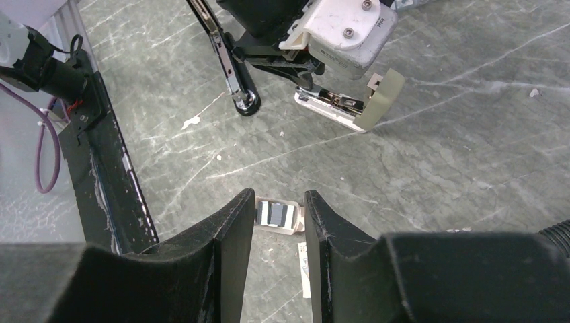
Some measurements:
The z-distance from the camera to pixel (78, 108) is 53.8 cm.
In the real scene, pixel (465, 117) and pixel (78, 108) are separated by 62.4 cm, point to point.
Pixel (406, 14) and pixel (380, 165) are 19.3 cm apart.
